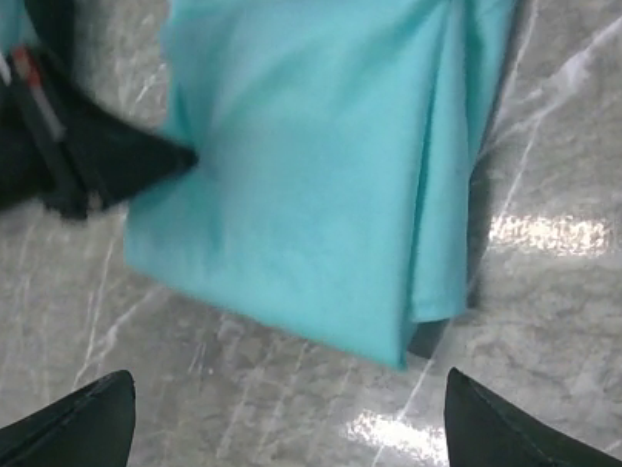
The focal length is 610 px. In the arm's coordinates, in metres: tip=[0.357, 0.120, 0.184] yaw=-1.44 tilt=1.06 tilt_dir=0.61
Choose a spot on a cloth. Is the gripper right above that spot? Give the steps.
Cloth: pixel (331, 102)
Going straight down, the gripper lands at: (537, 354)
Offset right in the image ≈ -0.096 m
Offset up in the image ≈ 0.131 m
Image right, in the arm's axes = (cos(yaw), sin(yaw)) = (cos(-1.44), sin(-1.44)) = (0.130, -0.991)
Image up, in the arm's axes = (-sin(yaw), cos(yaw)) = (0.991, 0.130)
Move = offset right × image right + offset up × image up = -0.096 × (0.130, -0.991) + 0.131 × (0.991, 0.130) = (0.117, 0.112) m
Goal = tip + move = (0.357, 0.120) + (0.117, 0.112) = (0.474, 0.232) m
Distance to move = √(0.117² + 0.112²) = 0.162 m
Lined up (within 0.02 m)? 0.162 ≥ 0.02, so no
